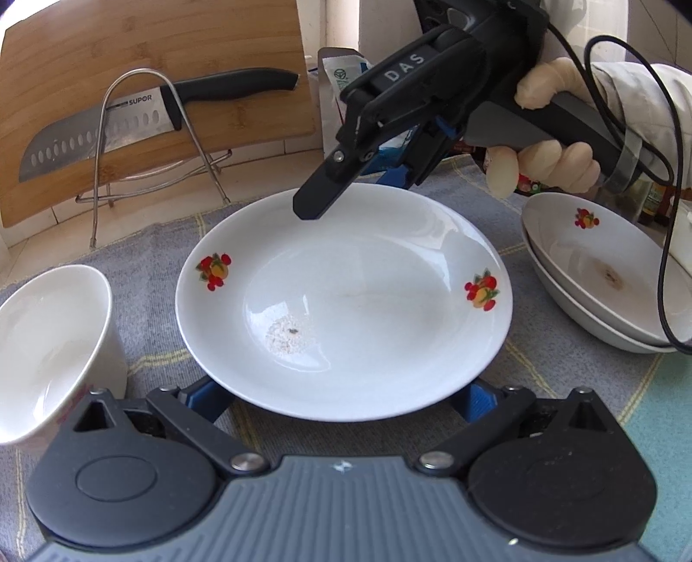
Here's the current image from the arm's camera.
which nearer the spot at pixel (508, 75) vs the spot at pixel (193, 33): The spot at pixel (508, 75).
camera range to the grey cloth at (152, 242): 24.3 centimeters.
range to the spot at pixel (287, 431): 13.5 centimeters.
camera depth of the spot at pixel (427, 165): 21.6 centimeters.
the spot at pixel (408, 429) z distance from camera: 13.8 centimeters.
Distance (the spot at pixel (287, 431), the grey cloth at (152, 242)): 20.5 centimeters.
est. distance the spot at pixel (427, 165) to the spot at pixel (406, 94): 10.4 centimeters.
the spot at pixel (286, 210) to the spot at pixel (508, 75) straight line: 16.3 centimeters.
